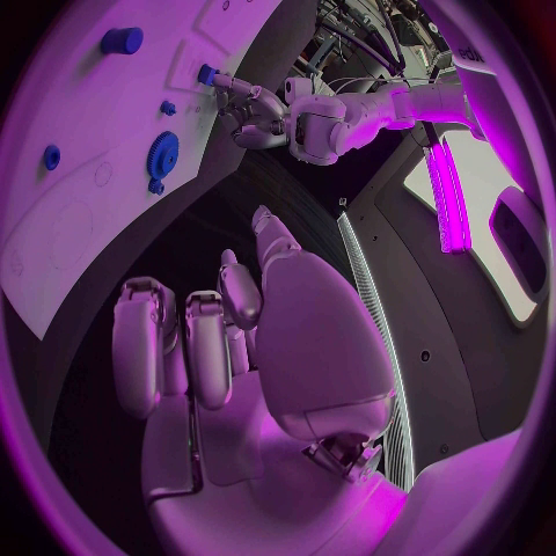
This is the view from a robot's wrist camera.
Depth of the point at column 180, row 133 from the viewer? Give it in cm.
about 18.5 cm
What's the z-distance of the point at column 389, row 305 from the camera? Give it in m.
about 1.462 m
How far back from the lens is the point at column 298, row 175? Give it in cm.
about 254.2 cm
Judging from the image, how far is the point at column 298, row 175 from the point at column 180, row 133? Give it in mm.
about 2741 mm
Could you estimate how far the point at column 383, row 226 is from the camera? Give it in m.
about 1.911 m
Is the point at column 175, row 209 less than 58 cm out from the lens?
yes
